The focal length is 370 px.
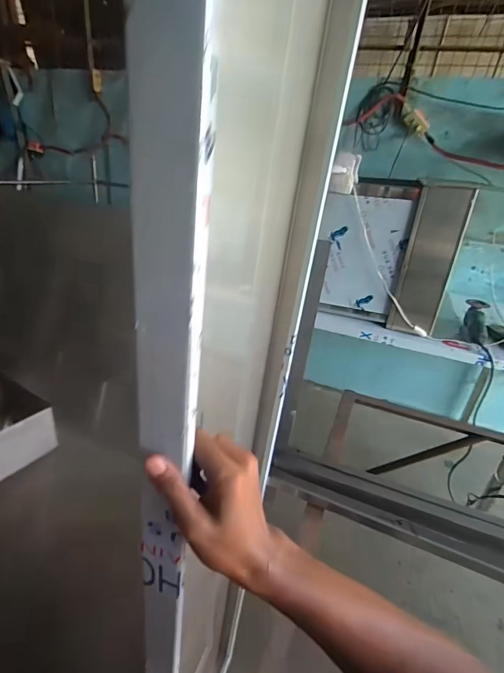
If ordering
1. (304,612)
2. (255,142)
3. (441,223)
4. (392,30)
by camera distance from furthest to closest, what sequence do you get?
(392,30)
(441,223)
(255,142)
(304,612)

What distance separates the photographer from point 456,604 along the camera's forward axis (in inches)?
54.52

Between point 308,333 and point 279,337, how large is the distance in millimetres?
807

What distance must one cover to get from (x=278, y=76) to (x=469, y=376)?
2.17 m

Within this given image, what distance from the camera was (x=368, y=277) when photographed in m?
1.49

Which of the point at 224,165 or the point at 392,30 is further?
the point at 392,30

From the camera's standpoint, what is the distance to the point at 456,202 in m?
1.27

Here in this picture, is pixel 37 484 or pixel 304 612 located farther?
pixel 37 484

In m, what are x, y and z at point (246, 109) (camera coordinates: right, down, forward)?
(-0.008, -0.311, 0.515)

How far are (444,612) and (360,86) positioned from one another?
95.52 inches

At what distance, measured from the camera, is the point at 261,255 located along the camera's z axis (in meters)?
0.60

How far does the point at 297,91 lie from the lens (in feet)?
1.61

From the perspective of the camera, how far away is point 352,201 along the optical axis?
1392 millimetres

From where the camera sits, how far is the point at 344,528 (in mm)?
1557

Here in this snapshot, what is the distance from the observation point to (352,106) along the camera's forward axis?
6.537ft

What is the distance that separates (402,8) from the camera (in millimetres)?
1818

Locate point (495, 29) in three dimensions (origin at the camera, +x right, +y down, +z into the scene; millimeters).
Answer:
(1089, -1372, 1733)

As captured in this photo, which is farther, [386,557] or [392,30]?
[392,30]

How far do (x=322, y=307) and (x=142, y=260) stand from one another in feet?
4.79

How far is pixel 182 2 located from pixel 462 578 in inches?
72.25

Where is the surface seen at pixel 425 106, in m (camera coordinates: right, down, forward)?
(0.870, -1.150, 1.912)

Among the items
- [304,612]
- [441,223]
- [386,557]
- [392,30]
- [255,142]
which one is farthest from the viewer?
[392,30]

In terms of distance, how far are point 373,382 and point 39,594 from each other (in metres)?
1.92
